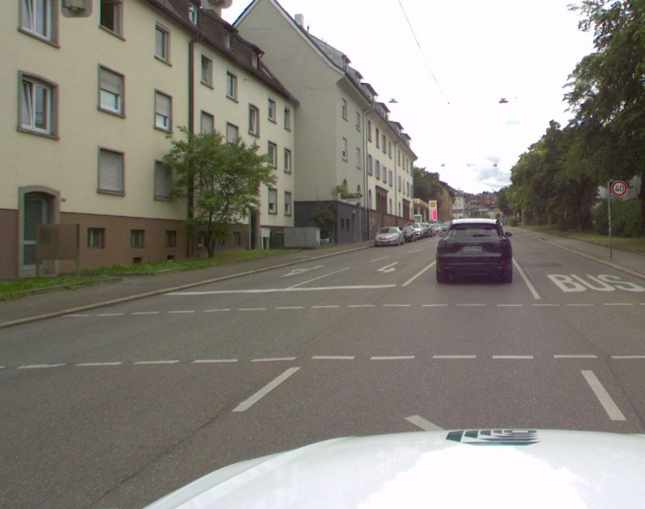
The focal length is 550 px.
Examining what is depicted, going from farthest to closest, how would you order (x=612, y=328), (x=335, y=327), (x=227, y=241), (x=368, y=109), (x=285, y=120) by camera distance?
(x=368, y=109)
(x=285, y=120)
(x=227, y=241)
(x=335, y=327)
(x=612, y=328)

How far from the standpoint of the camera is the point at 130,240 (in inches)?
956

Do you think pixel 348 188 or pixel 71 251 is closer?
pixel 71 251

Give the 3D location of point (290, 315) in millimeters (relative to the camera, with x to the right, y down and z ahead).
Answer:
(-449, 1045, 10371)

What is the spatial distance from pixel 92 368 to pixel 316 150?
3424 cm

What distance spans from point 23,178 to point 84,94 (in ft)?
12.9

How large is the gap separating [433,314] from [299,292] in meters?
5.50

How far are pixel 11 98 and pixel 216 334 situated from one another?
1334cm

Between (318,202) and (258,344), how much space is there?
3050cm

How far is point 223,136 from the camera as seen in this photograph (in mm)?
31080

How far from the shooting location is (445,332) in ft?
25.8

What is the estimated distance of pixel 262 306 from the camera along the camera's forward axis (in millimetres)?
11849

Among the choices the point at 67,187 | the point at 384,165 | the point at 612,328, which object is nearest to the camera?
the point at 612,328

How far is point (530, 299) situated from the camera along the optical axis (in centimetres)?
1047

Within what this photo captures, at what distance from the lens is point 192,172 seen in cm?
2574

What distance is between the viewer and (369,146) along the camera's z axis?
50.7 meters

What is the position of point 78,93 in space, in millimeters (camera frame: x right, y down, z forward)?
(-7747, -5400, 21450)

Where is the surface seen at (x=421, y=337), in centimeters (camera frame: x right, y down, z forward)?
(135, 112, 747)

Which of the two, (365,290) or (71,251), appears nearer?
(365,290)

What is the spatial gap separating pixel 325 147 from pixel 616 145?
21.8m

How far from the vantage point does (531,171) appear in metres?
51.5

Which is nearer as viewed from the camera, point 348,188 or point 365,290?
point 365,290

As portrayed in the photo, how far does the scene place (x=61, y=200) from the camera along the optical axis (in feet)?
68.3
